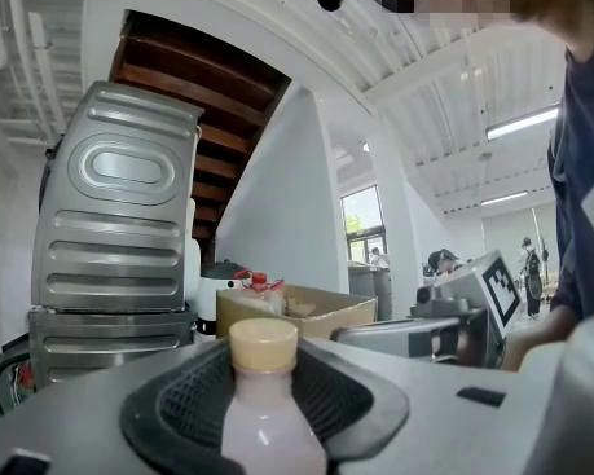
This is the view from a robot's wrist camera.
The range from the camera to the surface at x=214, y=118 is 1.366 meters.
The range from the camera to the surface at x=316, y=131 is 1.326 meters.
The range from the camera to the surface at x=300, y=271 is 1.316 meters.
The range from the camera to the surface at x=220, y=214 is 2.048 meters.
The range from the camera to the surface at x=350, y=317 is 0.688 meters.
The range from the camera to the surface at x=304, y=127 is 1.414 meters.
